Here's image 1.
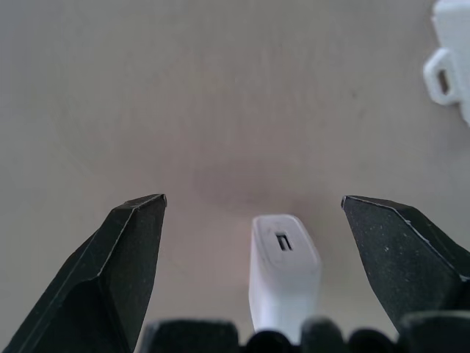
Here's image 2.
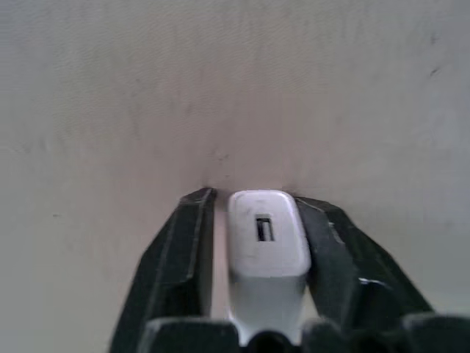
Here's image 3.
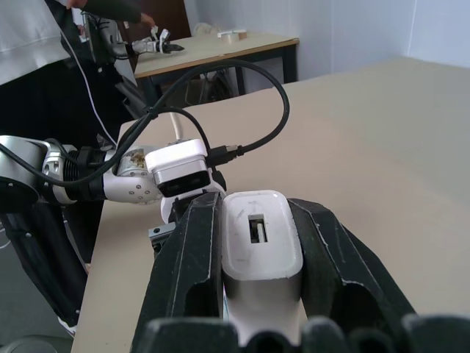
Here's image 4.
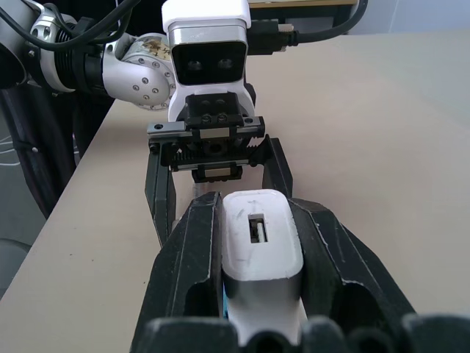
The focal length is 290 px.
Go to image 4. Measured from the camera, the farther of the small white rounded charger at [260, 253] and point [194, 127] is point [194, 127].
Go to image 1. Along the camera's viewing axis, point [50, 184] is 116 millimetres out.
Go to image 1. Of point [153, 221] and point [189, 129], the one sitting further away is point [189, 129].
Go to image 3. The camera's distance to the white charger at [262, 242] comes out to 79 millimetres.
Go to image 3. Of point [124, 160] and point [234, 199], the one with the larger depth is point [124, 160].
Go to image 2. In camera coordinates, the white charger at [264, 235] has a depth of 87 millimetres.
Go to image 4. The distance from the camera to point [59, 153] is 1016 millimetres.
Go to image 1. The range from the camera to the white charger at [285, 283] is 104 millimetres.
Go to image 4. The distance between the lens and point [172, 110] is 202 millimetres.
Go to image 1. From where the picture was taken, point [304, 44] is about 105 millimetres away.
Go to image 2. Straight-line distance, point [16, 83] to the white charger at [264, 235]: 87 millimetres.
